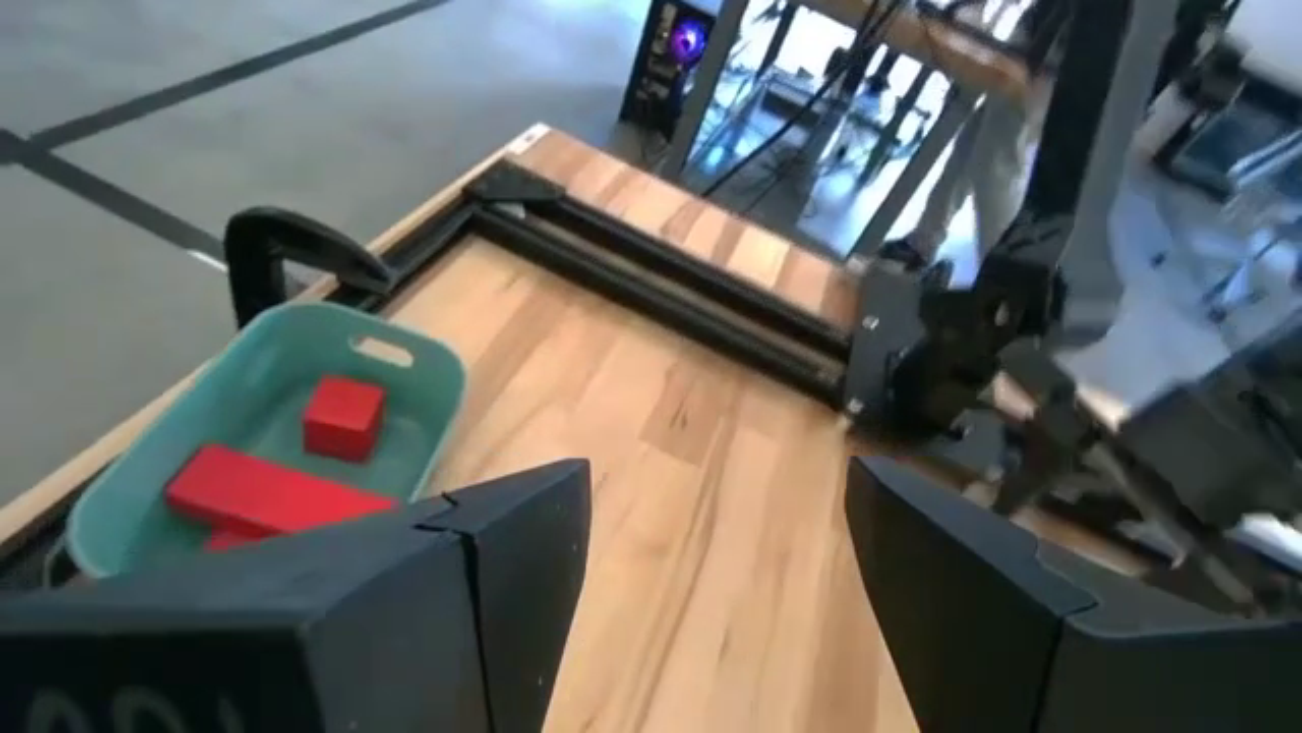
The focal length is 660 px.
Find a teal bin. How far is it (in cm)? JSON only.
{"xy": [314, 339], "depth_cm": 33.6}
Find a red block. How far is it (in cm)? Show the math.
Location: (346, 406)
Endpoints: (334, 457), (351, 380)
Apparent size = √((351 - 334)² + (457 - 380)²) = 79 px
Physical size ≈ 4.0 cm
Depth = focal length · physical size / apparent size = 660 · 4.0 / 79 = 33.4 cm
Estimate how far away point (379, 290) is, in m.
0.402
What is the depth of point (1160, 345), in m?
2.620
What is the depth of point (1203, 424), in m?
0.276
